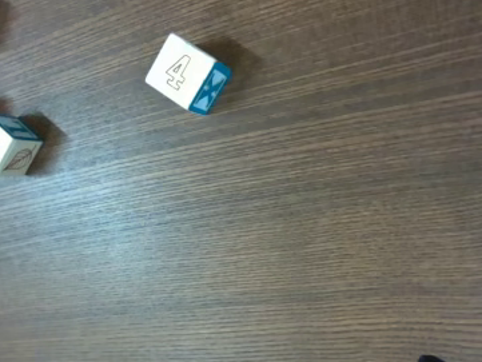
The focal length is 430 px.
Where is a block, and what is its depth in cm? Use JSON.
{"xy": [6, 144], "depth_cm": 27.2}
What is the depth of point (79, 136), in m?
0.288
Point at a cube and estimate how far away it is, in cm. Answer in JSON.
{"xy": [188, 76], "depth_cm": 22.8}
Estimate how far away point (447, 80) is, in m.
0.214
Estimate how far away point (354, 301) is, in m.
0.239
